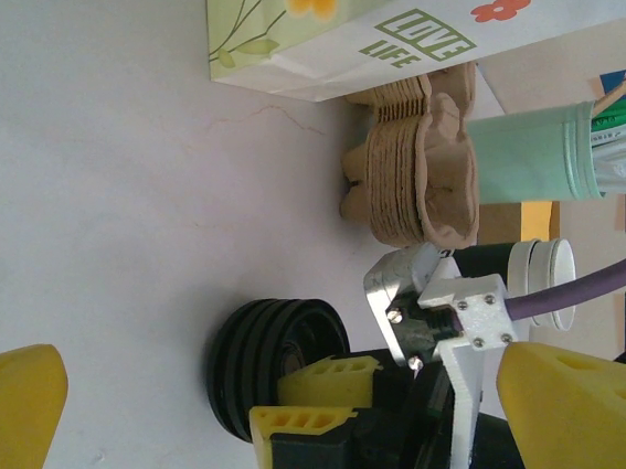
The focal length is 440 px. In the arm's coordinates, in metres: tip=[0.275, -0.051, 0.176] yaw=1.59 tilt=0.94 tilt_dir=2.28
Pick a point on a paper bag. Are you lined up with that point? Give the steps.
Paper bag: pixel (361, 7)
Spot straight below the gripper: (33, 303)
Gap right in the picture ≈ 0.097 m
Gap up in the picture ≈ 0.135 m
Picture right, in the arm's axes = (cos(yaw), sin(yaw)) = (cos(1.59), sin(1.59)) = (-0.019, 1.000)
Picture up, in the arm's axes = (-sin(yaw), cos(yaw)) = (-1.000, -0.019)
Move = gap right × picture right + gap up × picture up = 0.097 × (-0.019, 1.000) + 0.135 × (-1.000, -0.019) = (-0.137, 0.094) m
New position = tip + move = (0.275, -0.051) + (-0.137, 0.094) = (0.138, 0.043) m
Distance to move = √((-0.137)² + 0.094²) = 0.166 m
Lined up (within 0.02 m)? 0.166 ≥ 0.02, so no
